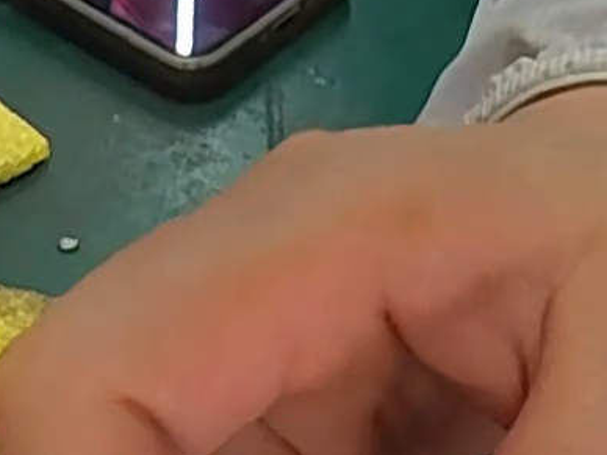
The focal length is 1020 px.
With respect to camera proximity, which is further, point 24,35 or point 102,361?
point 24,35

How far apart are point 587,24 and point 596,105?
0.068ft

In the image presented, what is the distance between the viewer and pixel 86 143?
25.2 centimetres

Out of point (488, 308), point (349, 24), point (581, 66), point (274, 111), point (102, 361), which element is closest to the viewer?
point (102, 361)

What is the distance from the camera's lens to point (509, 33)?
0.19 metres

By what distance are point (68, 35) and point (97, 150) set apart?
0.147 feet

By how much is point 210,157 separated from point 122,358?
162mm

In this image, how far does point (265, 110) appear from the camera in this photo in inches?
10.41

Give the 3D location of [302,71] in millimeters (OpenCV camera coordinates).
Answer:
(0, -42, 275)

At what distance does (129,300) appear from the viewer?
0.10m

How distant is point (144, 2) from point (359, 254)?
0.622 feet

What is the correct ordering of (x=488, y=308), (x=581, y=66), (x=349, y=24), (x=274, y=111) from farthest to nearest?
(x=349, y=24) > (x=274, y=111) > (x=581, y=66) > (x=488, y=308)

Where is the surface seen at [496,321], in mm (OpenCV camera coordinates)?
(21, 10, 115)

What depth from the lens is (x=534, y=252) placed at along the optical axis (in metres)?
0.11

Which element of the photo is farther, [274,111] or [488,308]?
[274,111]

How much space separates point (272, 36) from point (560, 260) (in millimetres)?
172

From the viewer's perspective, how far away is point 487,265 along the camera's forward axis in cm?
11.3

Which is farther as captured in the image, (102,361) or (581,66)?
(581,66)

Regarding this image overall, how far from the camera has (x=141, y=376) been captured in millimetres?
94

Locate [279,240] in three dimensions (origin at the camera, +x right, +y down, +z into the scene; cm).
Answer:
(-0.3, 0.1, 10.4)

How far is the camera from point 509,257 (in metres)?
0.11

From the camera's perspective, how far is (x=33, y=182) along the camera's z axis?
24.0 centimetres
